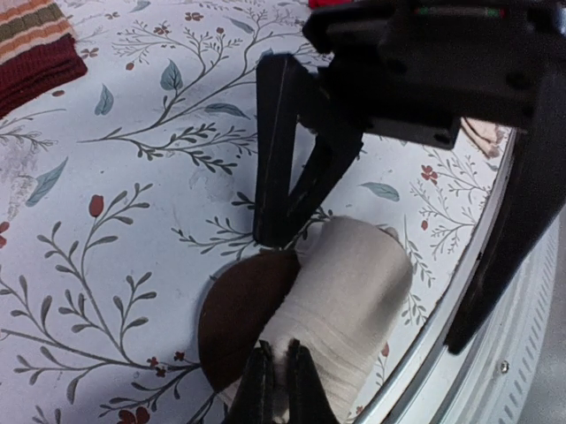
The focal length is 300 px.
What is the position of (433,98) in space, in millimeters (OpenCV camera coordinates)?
(62, -44, 105)

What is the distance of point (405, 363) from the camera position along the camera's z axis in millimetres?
136

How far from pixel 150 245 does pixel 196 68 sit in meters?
0.123

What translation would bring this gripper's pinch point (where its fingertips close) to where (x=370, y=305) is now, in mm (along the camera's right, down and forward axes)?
(31, -18, 4)

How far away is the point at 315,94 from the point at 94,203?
4.36 inches

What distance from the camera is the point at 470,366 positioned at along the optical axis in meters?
0.146

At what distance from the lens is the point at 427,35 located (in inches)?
2.85

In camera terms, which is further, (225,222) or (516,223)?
(225,222)

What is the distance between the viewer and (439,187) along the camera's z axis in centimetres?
20.8

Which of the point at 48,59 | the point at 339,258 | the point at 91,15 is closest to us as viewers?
the point at 339,258

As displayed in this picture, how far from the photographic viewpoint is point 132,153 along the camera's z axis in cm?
13.9

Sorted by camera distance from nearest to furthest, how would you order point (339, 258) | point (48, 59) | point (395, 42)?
point (395, 42) < point (339, 258) < point (48, 59)

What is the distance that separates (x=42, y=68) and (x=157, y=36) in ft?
0.293

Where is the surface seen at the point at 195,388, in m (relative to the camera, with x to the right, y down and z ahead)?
(-0.034, 0.072, 0.103)

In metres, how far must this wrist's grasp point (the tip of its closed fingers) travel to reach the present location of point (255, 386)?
0.027

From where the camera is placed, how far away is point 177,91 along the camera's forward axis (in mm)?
166

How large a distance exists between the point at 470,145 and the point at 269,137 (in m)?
0.248

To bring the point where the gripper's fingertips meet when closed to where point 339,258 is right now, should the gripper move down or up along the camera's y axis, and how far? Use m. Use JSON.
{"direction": "up", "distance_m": 0.033}

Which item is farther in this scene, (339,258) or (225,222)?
(225,222)

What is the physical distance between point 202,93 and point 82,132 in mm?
75

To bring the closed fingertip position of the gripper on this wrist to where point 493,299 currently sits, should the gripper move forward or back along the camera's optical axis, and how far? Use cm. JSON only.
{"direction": "back", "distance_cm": 3.5}

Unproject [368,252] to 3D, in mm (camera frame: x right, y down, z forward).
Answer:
(32, 16, 105)

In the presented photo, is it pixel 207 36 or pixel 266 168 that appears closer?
pixel 266 168

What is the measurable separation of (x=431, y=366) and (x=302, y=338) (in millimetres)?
103

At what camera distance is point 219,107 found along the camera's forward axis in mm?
171

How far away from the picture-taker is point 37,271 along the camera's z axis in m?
0.099

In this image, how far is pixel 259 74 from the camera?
0.382 ft
